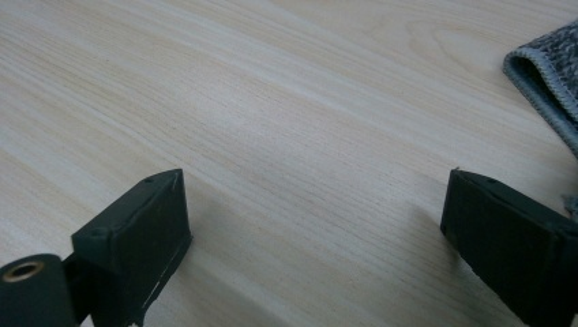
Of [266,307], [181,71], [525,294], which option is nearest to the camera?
[525,294]

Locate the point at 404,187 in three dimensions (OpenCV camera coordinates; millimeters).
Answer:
(43, 9, 109)

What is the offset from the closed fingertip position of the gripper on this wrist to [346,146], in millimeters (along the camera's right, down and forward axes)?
(14, -13, 5)

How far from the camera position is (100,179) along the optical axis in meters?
0.111

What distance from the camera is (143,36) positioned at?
0.147 metres

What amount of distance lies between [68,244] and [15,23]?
130 millimetres

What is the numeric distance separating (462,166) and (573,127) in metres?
0.048

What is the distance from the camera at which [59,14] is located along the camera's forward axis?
0.155 metres

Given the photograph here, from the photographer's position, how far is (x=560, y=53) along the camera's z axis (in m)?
0.119

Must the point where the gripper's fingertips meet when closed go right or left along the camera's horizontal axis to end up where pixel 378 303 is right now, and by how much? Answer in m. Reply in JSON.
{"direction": "right", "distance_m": 0.019}

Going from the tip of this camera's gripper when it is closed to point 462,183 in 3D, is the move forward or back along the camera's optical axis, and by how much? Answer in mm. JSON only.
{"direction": "back", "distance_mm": 33}

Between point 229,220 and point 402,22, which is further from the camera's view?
point 402,22

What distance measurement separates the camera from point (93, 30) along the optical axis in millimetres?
149

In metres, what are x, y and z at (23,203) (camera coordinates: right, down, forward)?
(-0.096, 0.015, 0.106)

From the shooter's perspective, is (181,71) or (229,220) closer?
(229,220)

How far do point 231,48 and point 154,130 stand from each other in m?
0.054

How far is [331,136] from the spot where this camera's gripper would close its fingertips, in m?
0.020

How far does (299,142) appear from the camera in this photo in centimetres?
11.8

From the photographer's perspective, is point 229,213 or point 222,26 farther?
point 222,26

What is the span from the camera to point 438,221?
103 mm

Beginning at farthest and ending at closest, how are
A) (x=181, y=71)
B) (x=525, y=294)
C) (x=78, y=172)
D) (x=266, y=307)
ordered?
(x=181, y=71) → (x=78, y=172) → (x=266, y=307) → (x=525, y=294)

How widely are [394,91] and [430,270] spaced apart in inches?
2.93

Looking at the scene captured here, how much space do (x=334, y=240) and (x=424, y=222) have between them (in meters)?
0.032

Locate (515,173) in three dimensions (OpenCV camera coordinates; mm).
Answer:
(86, 4, 111)

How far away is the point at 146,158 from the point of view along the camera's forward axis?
0.377 ft

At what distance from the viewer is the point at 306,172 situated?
0.367ft

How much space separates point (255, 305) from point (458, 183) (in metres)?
0.069
